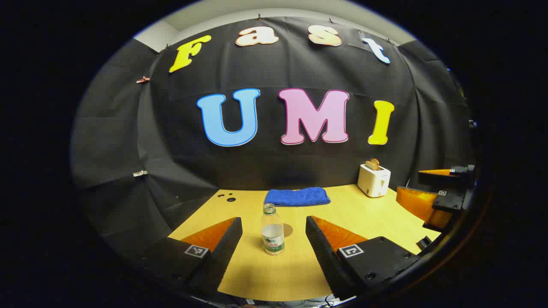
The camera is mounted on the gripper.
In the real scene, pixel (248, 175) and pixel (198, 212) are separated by 0.374 m, point to point.
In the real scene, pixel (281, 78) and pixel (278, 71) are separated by 0.048 m, point to point.
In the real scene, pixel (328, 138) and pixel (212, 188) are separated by 0.777 m, point to point.
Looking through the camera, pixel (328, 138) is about 0.683 m away.
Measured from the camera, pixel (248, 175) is 0.764 m away.
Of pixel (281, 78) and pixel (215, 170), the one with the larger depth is pixel (215, 170).
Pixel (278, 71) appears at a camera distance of 0.569 m.
